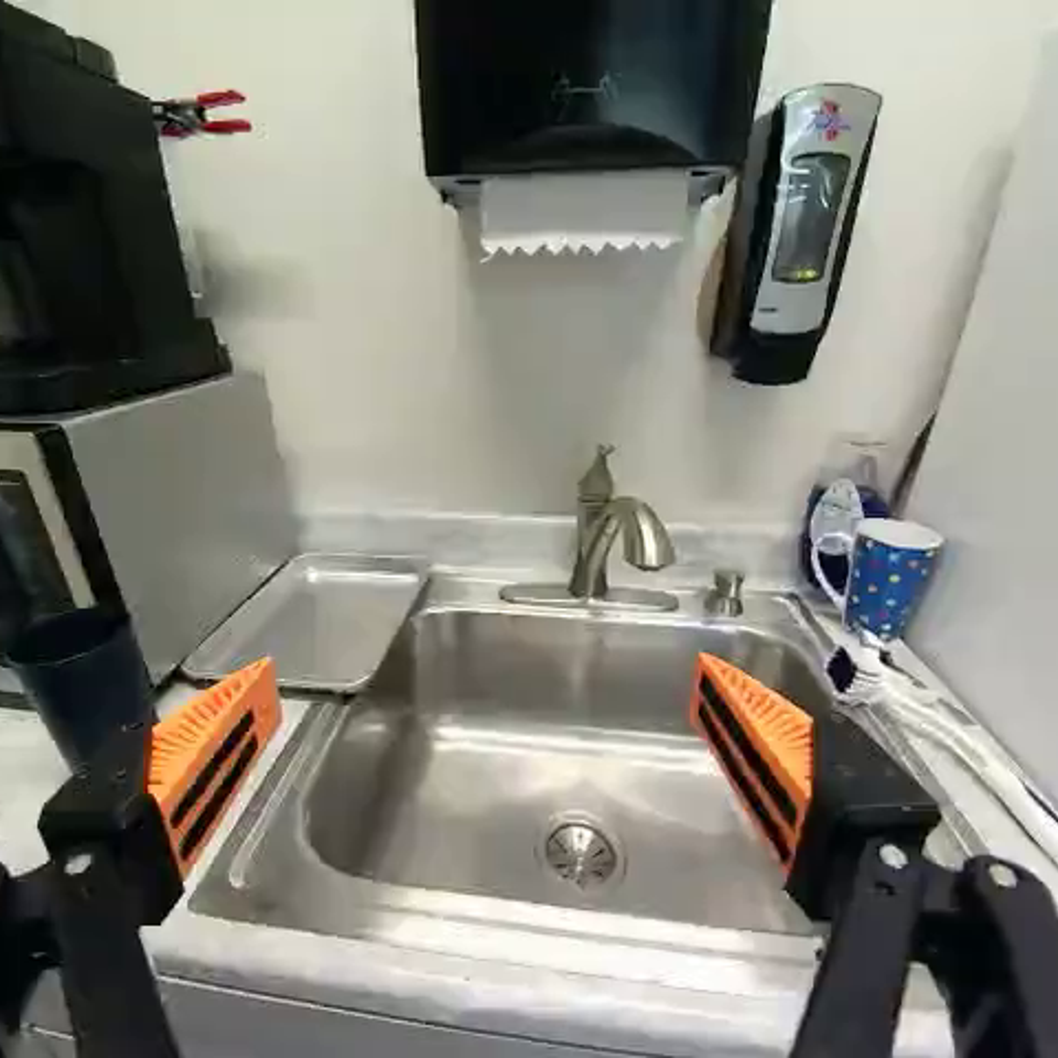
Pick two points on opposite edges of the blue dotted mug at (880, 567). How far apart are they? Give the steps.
Real size ~ 15.2 cm
Endpoints: (848, 628), (905, 521)
Size in the image = sqrt((905 - 848)**2 + (628 - 521)**2) = 121 px
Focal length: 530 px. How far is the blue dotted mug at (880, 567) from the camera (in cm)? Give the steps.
Distance = focal length * real size / size in the image = 530 * 15.2 / 121 = 66.6 cm
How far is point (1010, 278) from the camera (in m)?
0.550
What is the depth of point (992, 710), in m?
0.556
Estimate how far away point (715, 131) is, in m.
0.450
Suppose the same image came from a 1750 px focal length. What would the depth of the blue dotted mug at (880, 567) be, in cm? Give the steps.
Distance = focal length * real size / size in the image = 1750 * 15.2 / 121 = 219.8 cm
